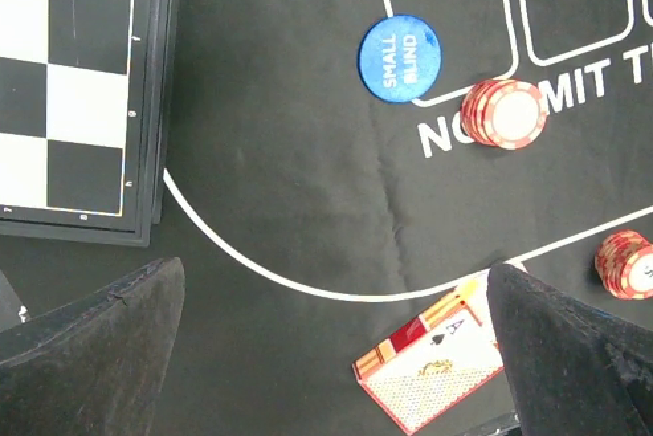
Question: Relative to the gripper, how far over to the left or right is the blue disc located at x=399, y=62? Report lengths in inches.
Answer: Roughly 1.4 inches right.

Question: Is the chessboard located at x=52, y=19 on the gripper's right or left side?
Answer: Pretty sure it's left.

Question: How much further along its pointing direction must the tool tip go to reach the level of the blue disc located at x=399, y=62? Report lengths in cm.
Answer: Roughly 17.6 centimeters.

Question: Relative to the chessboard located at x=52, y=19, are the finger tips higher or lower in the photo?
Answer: In the photo, the finger tips appear lower than the chessboard located at x=52, y=19.

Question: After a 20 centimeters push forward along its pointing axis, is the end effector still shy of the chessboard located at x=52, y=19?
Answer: No.

